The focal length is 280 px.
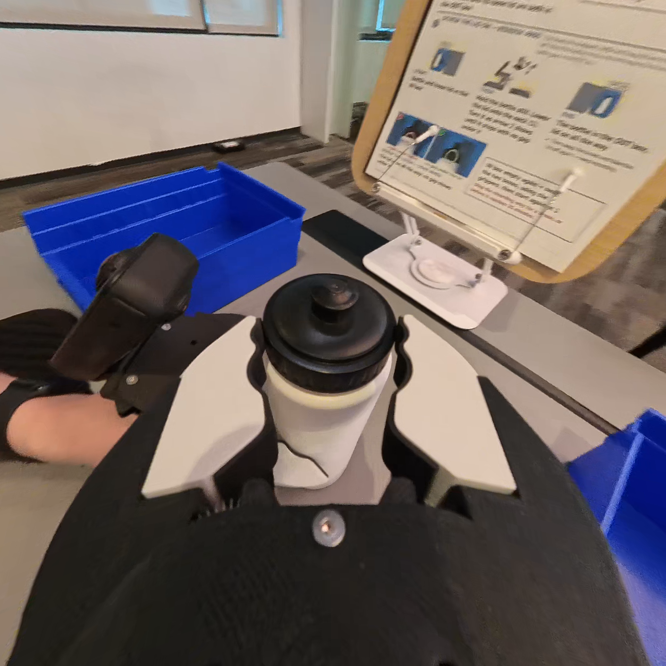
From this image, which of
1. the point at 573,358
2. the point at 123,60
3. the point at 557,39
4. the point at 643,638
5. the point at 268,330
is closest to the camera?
the point at 268,330

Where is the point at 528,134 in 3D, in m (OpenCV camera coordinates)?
(0.200, -0.203, 0.286)

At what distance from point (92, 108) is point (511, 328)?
2.92m

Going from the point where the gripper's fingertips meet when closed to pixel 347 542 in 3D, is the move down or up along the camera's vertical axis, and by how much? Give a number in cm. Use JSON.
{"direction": "down", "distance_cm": 4.3}

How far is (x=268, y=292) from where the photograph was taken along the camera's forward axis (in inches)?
17.19

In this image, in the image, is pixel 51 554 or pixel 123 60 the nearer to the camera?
pixel 51 554

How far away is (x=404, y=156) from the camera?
36.6 cm

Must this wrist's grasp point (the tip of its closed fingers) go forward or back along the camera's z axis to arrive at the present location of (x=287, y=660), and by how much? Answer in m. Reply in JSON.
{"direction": "back", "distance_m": 0.108}

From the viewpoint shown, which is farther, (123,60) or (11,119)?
(123,60)

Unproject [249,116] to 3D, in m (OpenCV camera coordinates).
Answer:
(-0.805, -2.092, 2.698)

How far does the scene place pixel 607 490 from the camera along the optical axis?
208 millimetres

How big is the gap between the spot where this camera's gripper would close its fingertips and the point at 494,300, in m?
0.43

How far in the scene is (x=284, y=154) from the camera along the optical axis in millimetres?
2728

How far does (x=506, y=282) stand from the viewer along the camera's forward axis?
169.4 cm

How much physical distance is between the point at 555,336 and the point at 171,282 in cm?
51.9

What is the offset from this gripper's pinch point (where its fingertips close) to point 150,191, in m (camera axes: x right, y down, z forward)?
(-0.278, -0.209, 0.282)

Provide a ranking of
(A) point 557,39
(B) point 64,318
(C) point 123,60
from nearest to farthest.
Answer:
(A) point 557,39
(B) point 64,318
(C) point 123,60

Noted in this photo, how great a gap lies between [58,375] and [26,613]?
1.197 feet

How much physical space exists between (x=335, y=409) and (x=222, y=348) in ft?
0.20

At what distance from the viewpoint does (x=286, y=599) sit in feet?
0.14

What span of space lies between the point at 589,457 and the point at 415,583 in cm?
34.9

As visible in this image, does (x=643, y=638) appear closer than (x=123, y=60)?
Yes

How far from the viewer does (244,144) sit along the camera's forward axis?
8.720ft

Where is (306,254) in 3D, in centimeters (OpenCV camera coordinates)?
(-4.9, -14.3, 50.8)

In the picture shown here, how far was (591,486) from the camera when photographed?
9.21 inches

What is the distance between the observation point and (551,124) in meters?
0.27

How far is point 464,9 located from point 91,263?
563 mm
